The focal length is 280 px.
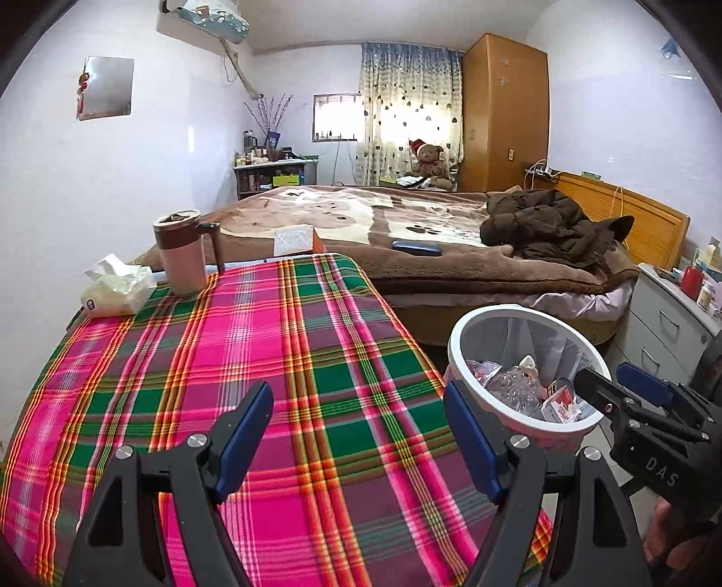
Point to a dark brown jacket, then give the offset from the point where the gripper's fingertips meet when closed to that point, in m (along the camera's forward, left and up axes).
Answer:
(546, 226), offset (0.621, -0.644, 0.326)

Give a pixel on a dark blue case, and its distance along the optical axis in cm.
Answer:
(416, 247), 77.3 cm

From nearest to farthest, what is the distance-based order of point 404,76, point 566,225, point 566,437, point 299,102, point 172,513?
point 172,513 < point 566,437 < point 566,225 < point 404,76 < point 299,102

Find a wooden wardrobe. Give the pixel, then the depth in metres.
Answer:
(506,113), 1.431 metres

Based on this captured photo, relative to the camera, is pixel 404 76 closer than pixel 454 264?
No

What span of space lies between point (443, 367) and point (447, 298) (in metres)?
0.197

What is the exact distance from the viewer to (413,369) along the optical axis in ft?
0.927

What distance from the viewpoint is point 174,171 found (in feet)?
4.503

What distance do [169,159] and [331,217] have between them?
4.203 ft

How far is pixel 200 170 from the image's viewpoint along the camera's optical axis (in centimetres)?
165.3

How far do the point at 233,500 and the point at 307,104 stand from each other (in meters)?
2.987

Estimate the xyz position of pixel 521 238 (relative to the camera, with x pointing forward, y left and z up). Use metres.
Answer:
(0.792, -0.553, 0.249)

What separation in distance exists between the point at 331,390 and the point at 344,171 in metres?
2.677

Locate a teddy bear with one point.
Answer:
(429,160)

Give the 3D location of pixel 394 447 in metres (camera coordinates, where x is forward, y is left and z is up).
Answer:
(0.204, -0.030, -0.108)

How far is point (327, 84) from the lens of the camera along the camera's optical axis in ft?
6.684

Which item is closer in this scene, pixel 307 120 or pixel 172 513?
pixel 172 513

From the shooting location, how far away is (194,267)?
0.396 metres

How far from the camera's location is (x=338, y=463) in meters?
0.191

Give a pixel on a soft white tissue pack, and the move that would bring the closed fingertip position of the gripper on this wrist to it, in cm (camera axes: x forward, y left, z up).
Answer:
(118, 289), offset (19.3, 38.4, 7.1)

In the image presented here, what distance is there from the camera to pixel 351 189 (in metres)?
1.664

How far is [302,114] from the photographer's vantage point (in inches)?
86.88
